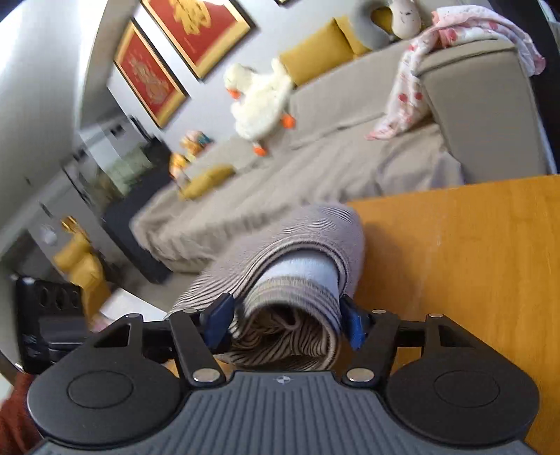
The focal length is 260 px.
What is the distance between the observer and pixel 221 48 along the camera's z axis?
131.7 cm

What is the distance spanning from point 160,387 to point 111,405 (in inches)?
0.52

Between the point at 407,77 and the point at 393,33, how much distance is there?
44.9 centimetres

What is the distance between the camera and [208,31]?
49.09 inches

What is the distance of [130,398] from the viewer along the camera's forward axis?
4.3 centimetres

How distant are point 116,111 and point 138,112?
55.5 centimetres

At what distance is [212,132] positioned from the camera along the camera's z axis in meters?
1.88

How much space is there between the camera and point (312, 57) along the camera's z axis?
1.06 m

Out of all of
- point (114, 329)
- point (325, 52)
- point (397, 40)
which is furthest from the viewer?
point (325, 52)

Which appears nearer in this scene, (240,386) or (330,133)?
(240,386)

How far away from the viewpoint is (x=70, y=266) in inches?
73.97

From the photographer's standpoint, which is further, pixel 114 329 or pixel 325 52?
pixel 325 52

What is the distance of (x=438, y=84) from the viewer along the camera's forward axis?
36.0 centimetres

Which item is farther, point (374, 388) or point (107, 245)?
point (107, 245)

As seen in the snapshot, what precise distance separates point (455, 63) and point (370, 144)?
15.92 inches

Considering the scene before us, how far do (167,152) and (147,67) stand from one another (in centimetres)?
90.3

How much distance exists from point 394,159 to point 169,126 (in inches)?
86.20

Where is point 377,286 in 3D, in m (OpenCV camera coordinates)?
(0.082, 0.042, 0.216)

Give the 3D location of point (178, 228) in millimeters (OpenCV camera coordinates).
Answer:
(-640, -56, 1486)

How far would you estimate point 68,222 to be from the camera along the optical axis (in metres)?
3.31

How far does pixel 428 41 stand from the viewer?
1.268 ft

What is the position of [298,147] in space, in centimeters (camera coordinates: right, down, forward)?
(6.9, -43.9, 121.6)

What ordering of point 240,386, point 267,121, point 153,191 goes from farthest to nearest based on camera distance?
point 153,191 > point 267,121 > point 240,386
